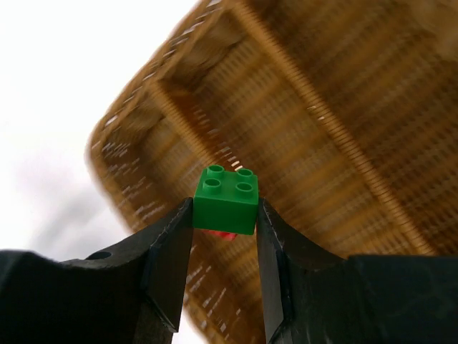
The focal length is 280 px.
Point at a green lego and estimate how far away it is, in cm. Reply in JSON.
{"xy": [226, 197], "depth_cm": 14.1}
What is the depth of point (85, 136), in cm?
33.5
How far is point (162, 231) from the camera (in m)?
0.10
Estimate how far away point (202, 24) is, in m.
0.20
